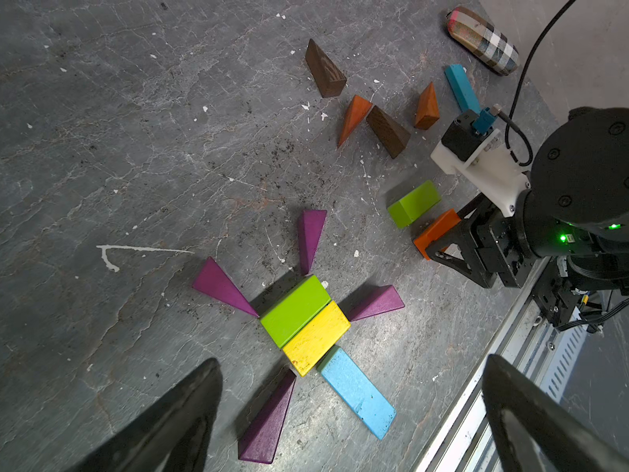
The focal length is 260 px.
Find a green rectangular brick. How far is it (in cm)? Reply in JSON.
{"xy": [289, 315], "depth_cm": 23.0}
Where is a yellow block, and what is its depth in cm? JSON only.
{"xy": [310, 345], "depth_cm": 23.1}
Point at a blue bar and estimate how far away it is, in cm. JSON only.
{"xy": [339, 369], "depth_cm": 25.0}
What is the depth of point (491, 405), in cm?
8.8
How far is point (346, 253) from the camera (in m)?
0.30
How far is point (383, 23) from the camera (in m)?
0.42
